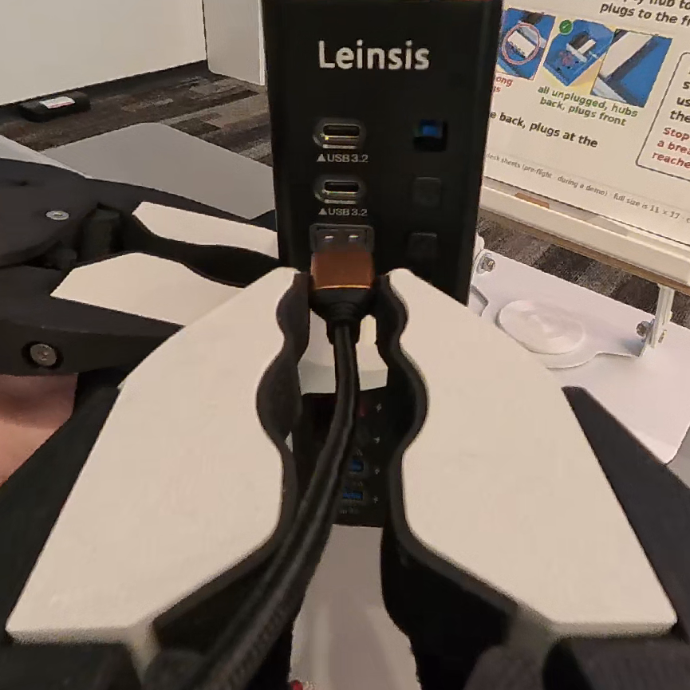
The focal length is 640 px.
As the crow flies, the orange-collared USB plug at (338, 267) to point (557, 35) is 24.5 centimeters.
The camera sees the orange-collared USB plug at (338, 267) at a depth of 14.4 centimeters.
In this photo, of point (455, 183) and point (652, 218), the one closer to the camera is point (455, 183).
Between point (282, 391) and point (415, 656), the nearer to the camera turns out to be point (282, 391).
